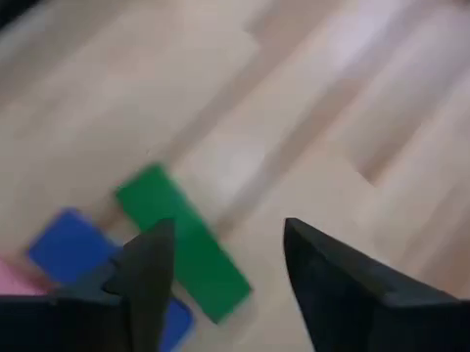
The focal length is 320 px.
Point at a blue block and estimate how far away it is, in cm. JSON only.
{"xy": [71, 248], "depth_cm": 12.7}
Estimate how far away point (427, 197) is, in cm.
18.4
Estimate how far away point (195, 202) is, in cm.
15.3
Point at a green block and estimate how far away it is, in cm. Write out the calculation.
Position in the image: (153, 200)
Edges: (135, 178), (235, 307)
Size in pixels = sqrt((235 - 135)^2 + (307 - 178)^2) = 163 px
Actual size: about 7.3 cm
Depth = focal length * actual size / size in pixels = 320 * 7.3 / 163 = 14.3 cm
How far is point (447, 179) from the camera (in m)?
0.188
